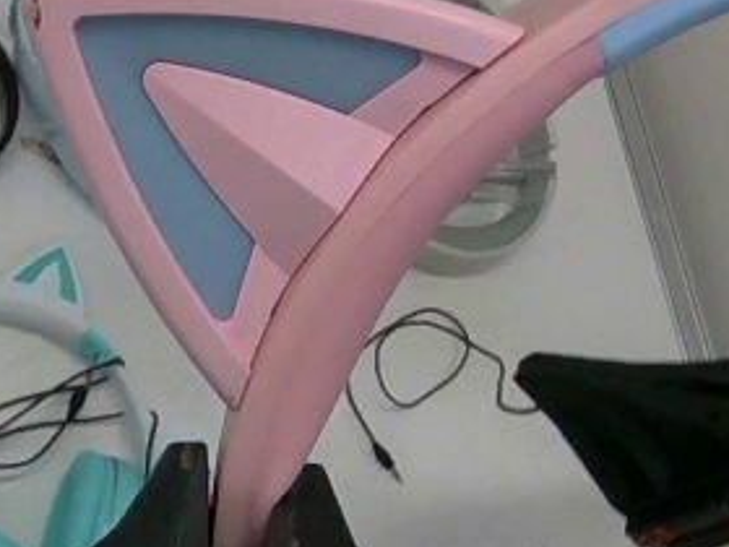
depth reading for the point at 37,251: 61.2cm
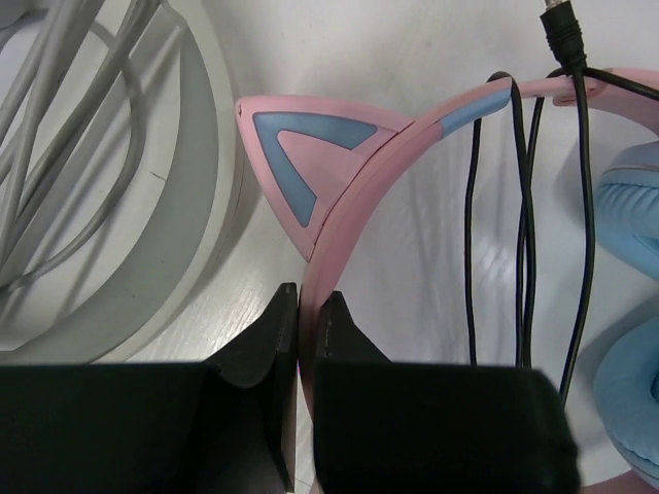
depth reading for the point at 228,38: 17.9cm
